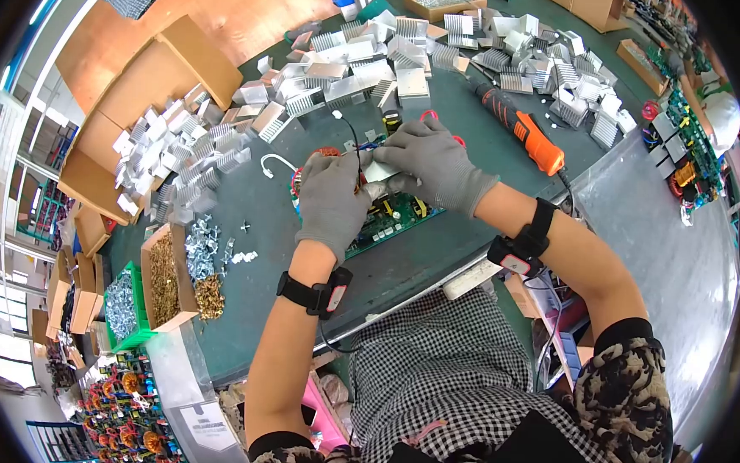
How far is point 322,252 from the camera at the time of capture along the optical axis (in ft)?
0.865

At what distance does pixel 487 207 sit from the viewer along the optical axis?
10.16 inches

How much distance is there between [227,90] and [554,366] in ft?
4.816

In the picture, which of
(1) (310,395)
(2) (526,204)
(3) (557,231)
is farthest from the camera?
(1) (310,395)

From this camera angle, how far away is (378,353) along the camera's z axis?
19.82 inches

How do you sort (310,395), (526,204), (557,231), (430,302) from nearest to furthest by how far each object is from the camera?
(557,231), (526,204), (430,302), (310,395)

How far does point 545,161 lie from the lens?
328mm

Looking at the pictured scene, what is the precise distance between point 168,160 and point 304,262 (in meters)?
0.549

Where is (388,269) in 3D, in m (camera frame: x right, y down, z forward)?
(0.027, 0.054, 0.369)

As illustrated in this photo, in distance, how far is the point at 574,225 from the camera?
0.218m

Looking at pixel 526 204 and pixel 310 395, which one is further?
pixel 310 395

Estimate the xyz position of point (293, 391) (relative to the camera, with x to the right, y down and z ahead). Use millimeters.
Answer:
(-82, 173, 235)

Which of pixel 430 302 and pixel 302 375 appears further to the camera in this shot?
pixel 430 302

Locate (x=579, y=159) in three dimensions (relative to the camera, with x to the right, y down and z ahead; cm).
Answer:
(39.4, -13.7, 35.8)

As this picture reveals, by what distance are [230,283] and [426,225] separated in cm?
35.0

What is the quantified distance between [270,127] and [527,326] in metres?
1.178

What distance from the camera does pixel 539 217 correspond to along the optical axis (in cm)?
23.4

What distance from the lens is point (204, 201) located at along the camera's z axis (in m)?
0.464

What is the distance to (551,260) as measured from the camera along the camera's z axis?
0.234m

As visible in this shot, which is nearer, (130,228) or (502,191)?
(502,191)

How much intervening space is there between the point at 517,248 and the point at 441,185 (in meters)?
0.123

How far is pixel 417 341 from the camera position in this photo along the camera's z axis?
49.5 centimetres

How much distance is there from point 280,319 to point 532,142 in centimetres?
43.2
